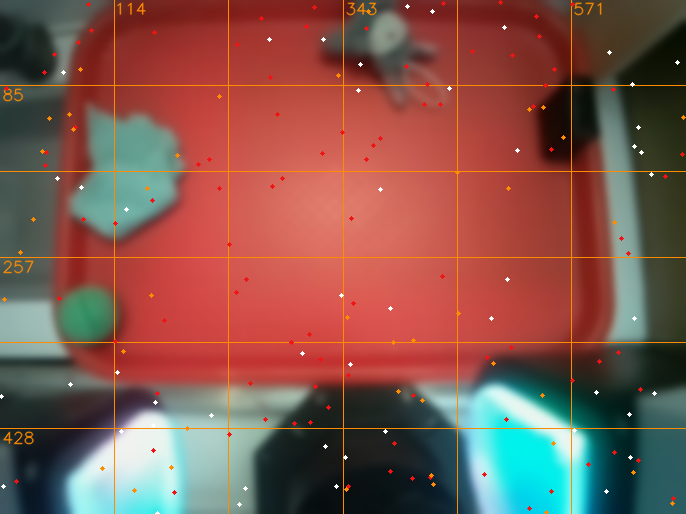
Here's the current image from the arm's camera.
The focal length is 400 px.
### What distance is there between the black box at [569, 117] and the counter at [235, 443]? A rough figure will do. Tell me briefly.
The distance is about 33cm.

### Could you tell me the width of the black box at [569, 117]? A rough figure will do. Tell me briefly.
It measures about 4cm.

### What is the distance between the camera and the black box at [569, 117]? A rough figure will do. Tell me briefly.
The camera is 27cm from the black box at [569, 117].

